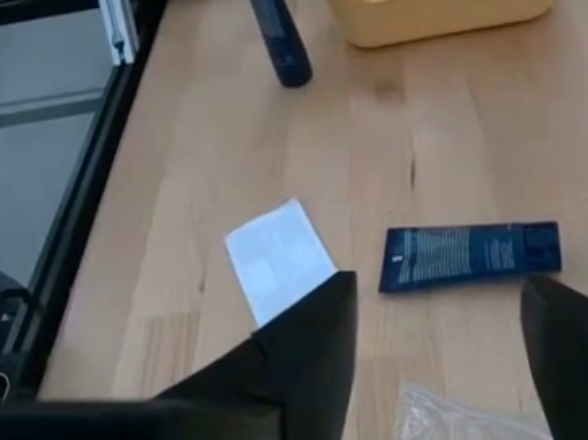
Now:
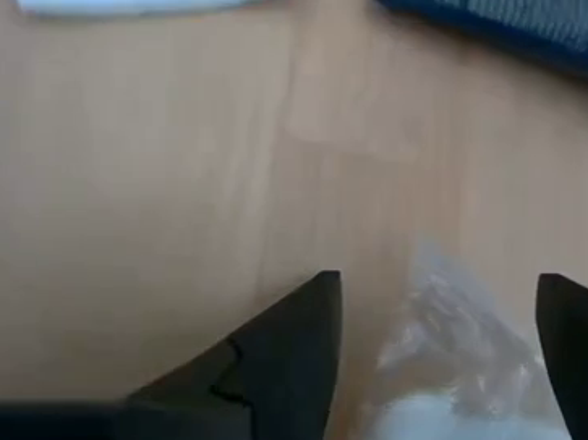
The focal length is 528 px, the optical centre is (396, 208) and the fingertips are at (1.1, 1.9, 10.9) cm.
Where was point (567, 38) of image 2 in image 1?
[459, 271]
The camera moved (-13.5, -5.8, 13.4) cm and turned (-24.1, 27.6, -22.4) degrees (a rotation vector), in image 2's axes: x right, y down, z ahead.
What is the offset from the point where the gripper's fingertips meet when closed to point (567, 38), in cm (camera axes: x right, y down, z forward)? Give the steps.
Match in image 1: (459, 271)
Lens distortion: small
Without the rotation = (459, 271) rotated by (24.1, -27.6, 22.4) degrees = (211, 8)
Parallax in x = 211 − 567 = -356 px
Pixels from centre = 211 − 396 = -185 px
Depth = (focal length × move right − pixels from centre × move ahead) / parallax = (528 × (-13.5) − (-185) × 13.4) / (-356) = (-7128 − (-2479)) / (-356) = -4649 / (-356) = 13.1 cm
Right of the camera = (x − centre x) × depth / focal length = (567 − 396) × 13.1 / 528 = 4.2 cm
Down from the camera = (y − centre y) × depth / focal length = (38 − 208) × 13.1 / 528 = -4.2 cm
From the fingertips = (right, down, depth) − fingertips = (4.2, -4.2, 13.1) − (1.1, 1.9, 10.9) = (3.1, -6.1, 2.2) cm
Would the fingertips close on that exact spot? no
